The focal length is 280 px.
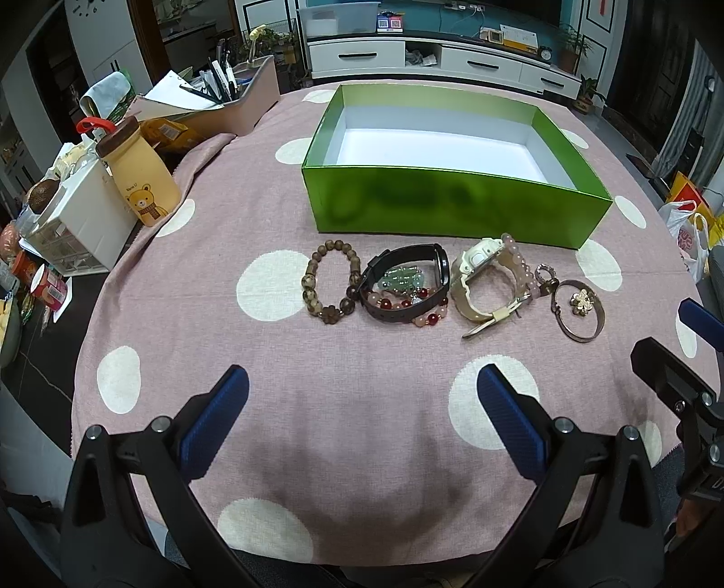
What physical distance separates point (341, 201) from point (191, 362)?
181mm

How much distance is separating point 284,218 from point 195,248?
0.336ft

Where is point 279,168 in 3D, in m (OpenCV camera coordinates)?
(-0.102, -0.147, 0.313)

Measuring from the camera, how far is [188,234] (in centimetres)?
26.5

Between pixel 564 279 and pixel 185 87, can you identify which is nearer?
pixel 564 279

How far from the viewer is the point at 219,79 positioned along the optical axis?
32.2 centimetres

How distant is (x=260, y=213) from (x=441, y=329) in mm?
210

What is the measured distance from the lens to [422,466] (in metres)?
0.149

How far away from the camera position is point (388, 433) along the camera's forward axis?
0.162m

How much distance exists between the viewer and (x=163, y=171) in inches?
10.32

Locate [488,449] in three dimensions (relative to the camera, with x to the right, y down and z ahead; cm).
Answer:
(8.5, 11.0, 14.9)

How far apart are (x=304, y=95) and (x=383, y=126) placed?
0.236m

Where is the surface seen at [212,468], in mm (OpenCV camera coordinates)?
(-107, 131, 147)

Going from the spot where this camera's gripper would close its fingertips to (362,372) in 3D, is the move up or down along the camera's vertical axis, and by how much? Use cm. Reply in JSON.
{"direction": "down", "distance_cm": 2.4}

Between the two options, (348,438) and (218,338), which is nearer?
(348,438)

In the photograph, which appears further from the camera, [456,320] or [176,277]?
[176,277]

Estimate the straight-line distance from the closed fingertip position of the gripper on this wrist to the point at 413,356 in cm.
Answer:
7.0

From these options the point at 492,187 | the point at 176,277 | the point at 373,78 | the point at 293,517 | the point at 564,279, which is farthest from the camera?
the point at 373,78

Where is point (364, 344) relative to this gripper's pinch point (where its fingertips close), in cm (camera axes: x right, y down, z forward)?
(0.2, 0.7, 6.4)

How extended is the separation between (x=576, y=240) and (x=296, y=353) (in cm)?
28.0

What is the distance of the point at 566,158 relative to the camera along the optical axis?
229 mm

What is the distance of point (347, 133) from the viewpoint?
1.121ft

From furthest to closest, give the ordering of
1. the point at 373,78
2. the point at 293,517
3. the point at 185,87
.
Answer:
the point at 373,78 → the point at 185,87 → the point at 293,517

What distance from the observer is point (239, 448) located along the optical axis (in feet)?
0.515

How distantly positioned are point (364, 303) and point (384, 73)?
185.3 cm

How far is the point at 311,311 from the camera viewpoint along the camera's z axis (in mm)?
204

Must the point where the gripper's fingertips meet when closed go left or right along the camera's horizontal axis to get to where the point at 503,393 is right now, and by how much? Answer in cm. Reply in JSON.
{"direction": "right", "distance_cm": 5.1}
